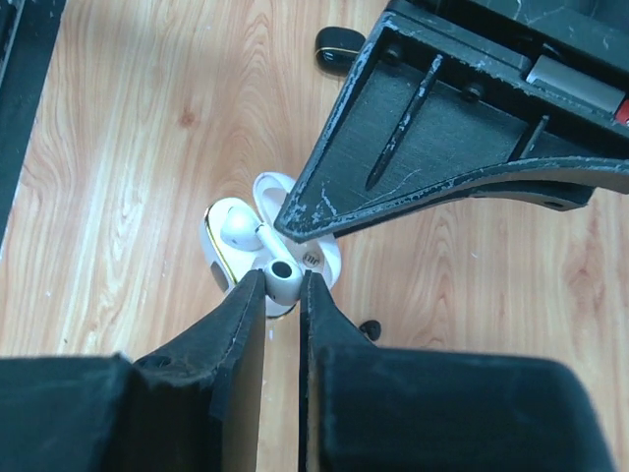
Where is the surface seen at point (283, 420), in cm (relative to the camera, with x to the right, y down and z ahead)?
(-2.5, 15.0, 34.2)

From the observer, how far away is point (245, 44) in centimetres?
39.4

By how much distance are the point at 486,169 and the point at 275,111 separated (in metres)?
0.285

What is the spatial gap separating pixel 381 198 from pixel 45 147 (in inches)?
11.75

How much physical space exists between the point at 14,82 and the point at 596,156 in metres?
0.394

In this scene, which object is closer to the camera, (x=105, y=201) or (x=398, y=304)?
(x=105, y=201)

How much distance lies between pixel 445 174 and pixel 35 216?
30.6 cm

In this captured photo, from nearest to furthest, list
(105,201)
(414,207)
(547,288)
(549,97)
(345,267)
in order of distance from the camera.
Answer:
(549,97), (414,207), (105,201), (345,267), (547,288)

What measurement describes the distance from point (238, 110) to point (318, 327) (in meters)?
0.325

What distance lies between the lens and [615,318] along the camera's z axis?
1.553 feet

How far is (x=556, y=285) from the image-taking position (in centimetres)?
45.6

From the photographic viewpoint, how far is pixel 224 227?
0.161 m

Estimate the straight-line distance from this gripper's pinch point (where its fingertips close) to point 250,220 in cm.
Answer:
2.9

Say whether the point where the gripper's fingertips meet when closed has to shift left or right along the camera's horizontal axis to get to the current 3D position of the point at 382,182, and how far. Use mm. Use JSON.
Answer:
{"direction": "right", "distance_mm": 37}

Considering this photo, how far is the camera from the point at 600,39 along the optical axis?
12.5cm

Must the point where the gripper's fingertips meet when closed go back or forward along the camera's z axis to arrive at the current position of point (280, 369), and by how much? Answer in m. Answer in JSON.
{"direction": "forward", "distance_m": 0.200}

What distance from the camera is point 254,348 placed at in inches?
4.50

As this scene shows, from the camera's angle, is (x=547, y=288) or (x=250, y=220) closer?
(x=250, y=220)

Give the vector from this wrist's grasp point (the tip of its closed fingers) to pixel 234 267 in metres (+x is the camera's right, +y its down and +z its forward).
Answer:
(-0.017, -0.005, 0.010)

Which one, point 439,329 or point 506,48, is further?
point 439,329

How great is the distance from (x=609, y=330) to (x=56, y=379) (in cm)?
55.9

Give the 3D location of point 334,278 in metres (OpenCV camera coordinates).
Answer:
(0.008, 0.016, 0.162)

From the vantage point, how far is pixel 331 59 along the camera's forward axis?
0.402 metres

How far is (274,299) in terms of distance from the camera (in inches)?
5.74

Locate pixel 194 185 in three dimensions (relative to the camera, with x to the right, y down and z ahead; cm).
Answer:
(-10.2, -4.3, 35.4)

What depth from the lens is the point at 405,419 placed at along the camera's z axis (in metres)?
0.031

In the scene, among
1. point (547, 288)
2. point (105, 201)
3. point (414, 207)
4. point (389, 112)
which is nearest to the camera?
point (389, 112)
